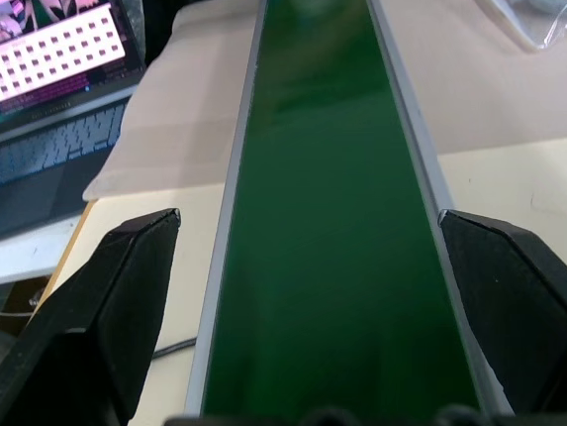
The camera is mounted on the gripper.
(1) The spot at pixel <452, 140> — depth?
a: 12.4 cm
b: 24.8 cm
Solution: b
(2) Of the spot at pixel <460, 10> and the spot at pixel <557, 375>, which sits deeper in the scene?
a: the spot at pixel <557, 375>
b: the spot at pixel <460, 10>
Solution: b
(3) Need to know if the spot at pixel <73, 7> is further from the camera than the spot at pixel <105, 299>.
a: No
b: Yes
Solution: b
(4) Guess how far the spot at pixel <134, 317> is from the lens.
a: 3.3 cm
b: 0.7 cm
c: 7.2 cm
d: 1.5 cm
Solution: c
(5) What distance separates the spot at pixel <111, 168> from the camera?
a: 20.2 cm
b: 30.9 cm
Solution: b
